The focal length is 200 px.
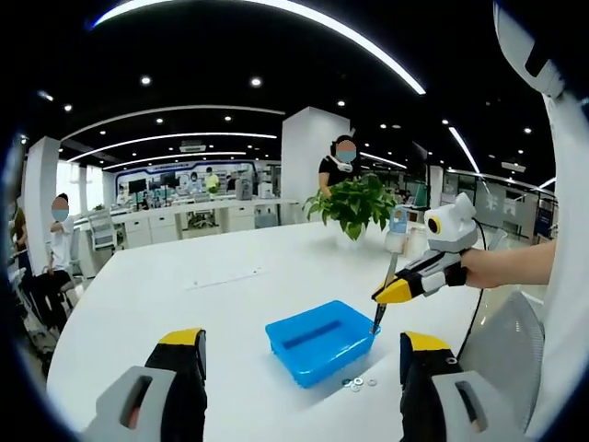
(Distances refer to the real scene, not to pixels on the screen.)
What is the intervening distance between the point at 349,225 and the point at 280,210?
3.108 m

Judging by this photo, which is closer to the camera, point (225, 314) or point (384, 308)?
point (384, 308)

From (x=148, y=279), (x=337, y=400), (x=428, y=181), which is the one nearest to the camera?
(x=337, y=400)

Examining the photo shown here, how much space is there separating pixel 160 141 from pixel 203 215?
252.1cm

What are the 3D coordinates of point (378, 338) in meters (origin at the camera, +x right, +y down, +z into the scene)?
(0.145, 0.199, 0.331)

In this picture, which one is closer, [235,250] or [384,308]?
[384,308]

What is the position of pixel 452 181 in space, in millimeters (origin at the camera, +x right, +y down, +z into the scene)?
(4470, -1720, 4514)

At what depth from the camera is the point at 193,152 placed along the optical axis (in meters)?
4.399

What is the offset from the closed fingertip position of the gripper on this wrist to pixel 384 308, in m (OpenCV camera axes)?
(0.103, 0.036, 0.122)

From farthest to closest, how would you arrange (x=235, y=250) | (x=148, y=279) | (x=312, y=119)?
(x=312, y=119) → (x=235, y=250) → (x=148, y=279)

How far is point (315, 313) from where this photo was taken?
1.151ft

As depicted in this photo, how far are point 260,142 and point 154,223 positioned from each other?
13.309 ft

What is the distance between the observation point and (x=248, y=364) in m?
0.268

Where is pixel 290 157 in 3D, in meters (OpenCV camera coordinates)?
(-0.277, -1.455, 3.266)

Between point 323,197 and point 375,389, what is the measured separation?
2.356 feet

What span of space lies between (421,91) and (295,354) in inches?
111.85

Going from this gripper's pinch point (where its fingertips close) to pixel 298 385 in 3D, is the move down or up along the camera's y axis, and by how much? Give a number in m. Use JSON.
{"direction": "down", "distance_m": 0.164}

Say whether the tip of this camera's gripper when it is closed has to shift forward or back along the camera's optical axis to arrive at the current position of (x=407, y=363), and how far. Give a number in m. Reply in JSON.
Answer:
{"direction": "back", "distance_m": 0.040}

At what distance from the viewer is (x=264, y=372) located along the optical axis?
0.255 metres

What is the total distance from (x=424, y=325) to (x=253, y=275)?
19.72 inches

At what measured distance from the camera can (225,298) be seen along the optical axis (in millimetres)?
455

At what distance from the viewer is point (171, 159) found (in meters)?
4.321

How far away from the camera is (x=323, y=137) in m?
2.880

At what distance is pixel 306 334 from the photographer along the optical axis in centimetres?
34.2

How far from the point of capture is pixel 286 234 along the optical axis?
107.3 centimetres

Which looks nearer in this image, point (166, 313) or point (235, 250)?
point (166, 313)

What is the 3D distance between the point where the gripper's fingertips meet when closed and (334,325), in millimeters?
289
